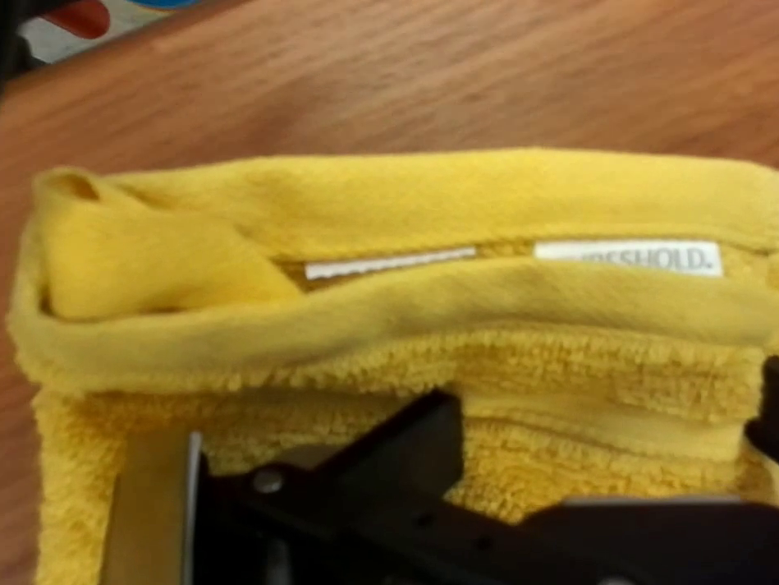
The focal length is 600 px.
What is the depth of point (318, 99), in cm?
13.8
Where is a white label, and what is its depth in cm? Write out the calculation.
Pixel: (691, 257)
Edge pixels: (543, 242), (720, 260)
Span in the image = sqrt((720 - 543)^2 + (260 - 242)^2) = 178 px
True span: about 3.8 cm
Distance = focal length * true span / span in the image = 600 * 3.8 / 178 = 12.8 cm
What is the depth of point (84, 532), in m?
0.120
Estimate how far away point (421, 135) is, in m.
0.141
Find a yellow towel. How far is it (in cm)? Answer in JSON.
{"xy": [184, 325], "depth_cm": 11.4}
